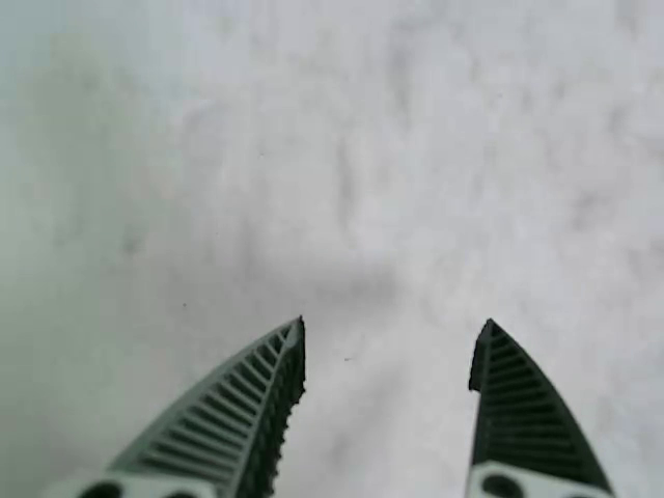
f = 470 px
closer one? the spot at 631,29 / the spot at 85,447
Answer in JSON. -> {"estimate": "spot at 631,29"}
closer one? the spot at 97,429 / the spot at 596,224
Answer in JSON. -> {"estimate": "spot at 596,224"}
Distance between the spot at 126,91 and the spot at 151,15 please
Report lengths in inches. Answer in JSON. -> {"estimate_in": 1.1}
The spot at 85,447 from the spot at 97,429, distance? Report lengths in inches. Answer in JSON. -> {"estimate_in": 0.3}
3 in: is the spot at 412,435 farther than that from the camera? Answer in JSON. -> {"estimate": true}
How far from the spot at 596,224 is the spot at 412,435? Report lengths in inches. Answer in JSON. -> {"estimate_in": 3.5}
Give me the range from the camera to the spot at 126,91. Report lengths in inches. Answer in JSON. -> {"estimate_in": 6.6}
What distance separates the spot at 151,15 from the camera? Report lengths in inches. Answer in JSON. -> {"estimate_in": 6.5}
